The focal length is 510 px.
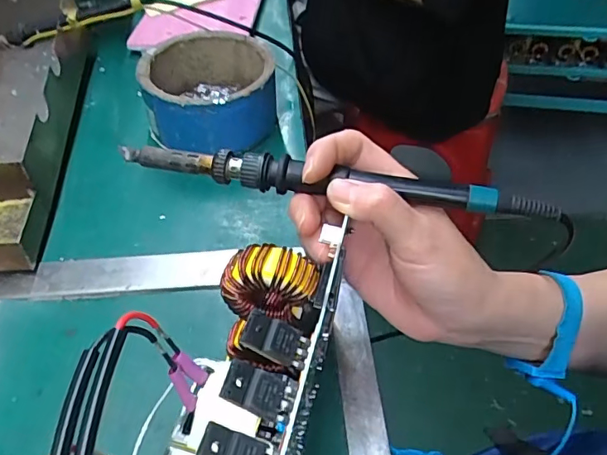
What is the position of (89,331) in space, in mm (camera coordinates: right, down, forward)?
(-151, 73, 358)

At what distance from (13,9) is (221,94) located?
243 millimetres

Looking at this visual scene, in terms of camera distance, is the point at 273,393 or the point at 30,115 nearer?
the point at 273,393

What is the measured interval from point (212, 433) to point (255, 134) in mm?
328

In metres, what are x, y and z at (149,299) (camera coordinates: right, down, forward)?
(-0.113, 0.052, 0.372)

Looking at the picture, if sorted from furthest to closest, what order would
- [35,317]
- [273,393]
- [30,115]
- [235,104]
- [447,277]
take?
[30,115], [235,104], [35,317], [447,277], [273,393]

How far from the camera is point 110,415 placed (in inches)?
12.03

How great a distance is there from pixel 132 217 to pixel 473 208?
0.279 metres

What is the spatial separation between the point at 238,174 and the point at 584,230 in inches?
56.70

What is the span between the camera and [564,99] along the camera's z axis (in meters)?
1.625

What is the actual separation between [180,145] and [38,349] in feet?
0.678

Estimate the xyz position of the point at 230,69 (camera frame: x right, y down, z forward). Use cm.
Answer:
(-7.5, -16.4, 52.6)

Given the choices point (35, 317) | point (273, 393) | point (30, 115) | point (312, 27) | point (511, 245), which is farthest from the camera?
point (312, 27)

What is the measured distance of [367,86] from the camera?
4.180 ft

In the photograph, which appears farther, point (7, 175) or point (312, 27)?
point (312, 27)

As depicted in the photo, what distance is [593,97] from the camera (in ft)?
5.384

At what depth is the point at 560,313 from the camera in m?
0.297

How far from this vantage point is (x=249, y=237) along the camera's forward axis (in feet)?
1.333

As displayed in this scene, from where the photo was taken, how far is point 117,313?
14.46 inches

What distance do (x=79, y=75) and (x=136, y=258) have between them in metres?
0.250

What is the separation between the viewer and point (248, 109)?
446 mm

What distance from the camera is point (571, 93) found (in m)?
1.636
